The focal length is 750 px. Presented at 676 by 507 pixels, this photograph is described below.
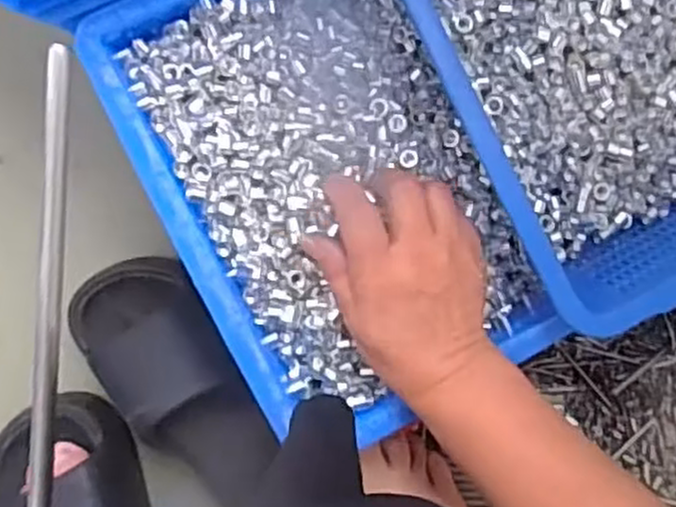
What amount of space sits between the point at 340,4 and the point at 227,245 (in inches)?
6.96

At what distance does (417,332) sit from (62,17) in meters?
0.28

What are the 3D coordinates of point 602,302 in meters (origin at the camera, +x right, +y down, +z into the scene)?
(0.165, 0.031, 0.450)

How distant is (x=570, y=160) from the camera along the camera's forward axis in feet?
1.62

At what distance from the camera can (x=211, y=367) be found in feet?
1.92

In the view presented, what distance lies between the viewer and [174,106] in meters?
0.47

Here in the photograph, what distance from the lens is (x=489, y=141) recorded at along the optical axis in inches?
16.95

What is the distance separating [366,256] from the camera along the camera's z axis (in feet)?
1.40

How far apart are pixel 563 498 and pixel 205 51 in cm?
33.5

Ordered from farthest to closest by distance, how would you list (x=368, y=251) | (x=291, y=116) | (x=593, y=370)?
1. (x=593, y=370)
2. (x=291, y=116)
3. (x=368, y=251)

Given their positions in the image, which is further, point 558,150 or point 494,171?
point 558,150

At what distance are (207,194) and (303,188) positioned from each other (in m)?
0.06

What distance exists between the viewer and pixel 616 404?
549 millimetres

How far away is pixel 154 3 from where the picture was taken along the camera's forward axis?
467mm

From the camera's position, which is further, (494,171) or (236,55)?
(236,55)

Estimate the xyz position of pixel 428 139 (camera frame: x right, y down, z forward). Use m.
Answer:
(0.063, -0.079, 0.505)

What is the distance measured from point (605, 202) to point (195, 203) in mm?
276

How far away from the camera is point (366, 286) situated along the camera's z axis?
0.43m

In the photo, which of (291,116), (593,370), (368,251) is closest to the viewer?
(368,251)

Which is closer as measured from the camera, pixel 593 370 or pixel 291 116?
pixel 291 116

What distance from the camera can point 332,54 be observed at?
49.1 cm

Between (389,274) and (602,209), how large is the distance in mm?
182

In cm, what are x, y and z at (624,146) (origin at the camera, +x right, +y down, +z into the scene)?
(19.7, -7.4, 48.9)
